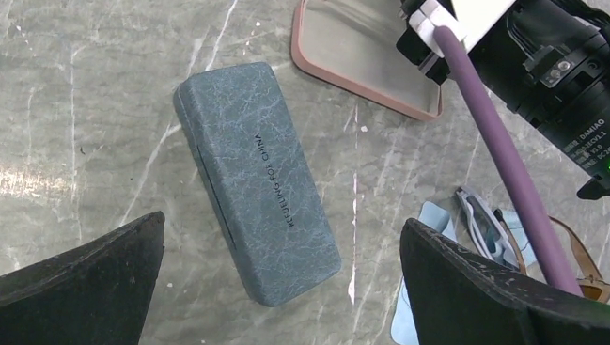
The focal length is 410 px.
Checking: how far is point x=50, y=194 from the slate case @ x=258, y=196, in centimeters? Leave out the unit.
12.3
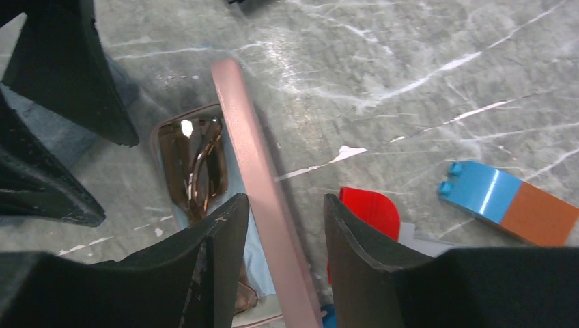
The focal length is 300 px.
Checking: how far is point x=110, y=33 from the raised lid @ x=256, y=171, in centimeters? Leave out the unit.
20.6
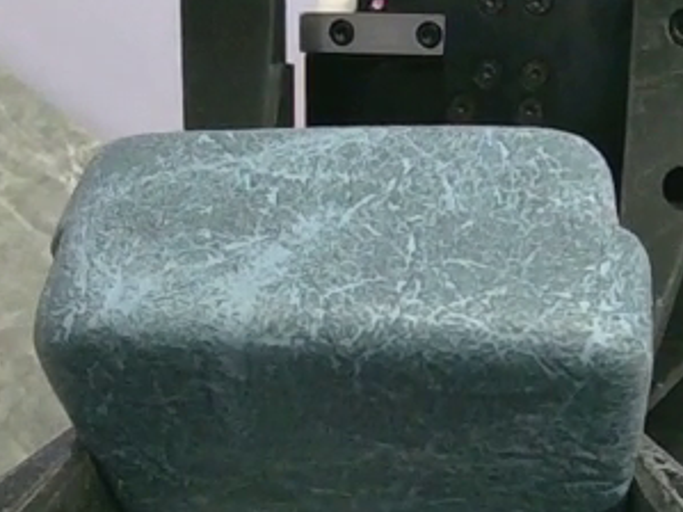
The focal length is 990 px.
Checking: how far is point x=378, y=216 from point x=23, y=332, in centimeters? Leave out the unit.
56.6
